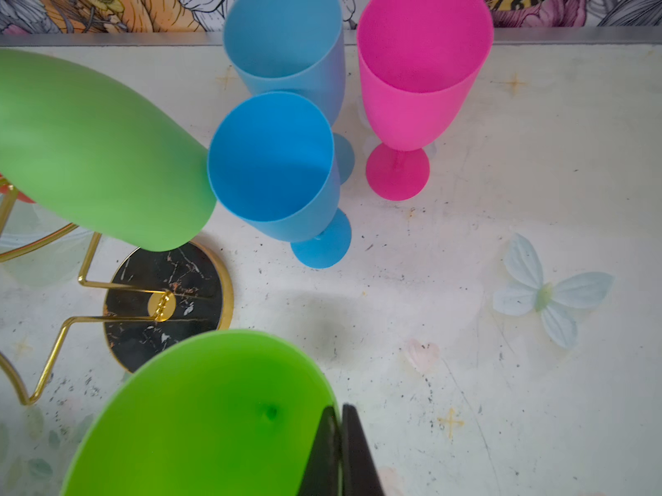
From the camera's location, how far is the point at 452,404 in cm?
27.4

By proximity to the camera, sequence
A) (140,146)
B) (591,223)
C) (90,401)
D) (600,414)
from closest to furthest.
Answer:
1. (140,146)
2. (600,414)
3. (591,223)
4. (90,401)

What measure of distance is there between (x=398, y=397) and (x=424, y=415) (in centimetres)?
3.1

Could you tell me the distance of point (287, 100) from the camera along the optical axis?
18.8 cm

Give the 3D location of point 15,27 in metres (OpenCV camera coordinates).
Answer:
(-0.542, -0.355, 0.517)

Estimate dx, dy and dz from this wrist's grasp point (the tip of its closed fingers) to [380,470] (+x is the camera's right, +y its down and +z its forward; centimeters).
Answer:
(4.8, 15.8, 18.0)

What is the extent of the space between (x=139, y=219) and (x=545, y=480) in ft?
1.292

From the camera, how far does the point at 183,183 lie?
0.565ft

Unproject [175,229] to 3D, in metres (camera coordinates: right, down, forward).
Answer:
(-0.101, -0.011, 0.184)

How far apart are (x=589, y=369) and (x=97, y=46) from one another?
0.773 meters

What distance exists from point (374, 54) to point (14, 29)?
693 millimetres

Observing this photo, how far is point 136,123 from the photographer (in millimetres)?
145

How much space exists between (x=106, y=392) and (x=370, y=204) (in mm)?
383

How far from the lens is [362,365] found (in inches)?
11.65

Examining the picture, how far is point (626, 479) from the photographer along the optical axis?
238 mm

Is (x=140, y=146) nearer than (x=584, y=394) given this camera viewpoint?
Yes

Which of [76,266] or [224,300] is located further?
[76,266]

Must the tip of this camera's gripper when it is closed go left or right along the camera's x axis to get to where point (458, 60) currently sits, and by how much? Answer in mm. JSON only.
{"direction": "right", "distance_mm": 94}

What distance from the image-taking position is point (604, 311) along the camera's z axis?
0.271 m

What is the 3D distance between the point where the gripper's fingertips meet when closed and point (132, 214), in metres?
0.148

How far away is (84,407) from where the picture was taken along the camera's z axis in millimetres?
339

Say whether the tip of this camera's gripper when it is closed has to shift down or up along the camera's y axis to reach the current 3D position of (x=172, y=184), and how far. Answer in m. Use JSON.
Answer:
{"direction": "up", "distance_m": 0.089}

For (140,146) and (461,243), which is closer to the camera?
(140,146)

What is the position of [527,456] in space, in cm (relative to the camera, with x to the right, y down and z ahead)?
(19.1, 19.0, 25.4)

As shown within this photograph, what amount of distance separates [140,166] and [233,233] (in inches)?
8.23

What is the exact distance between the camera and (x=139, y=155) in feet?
0.479

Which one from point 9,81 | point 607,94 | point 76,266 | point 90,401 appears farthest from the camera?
point 76,266
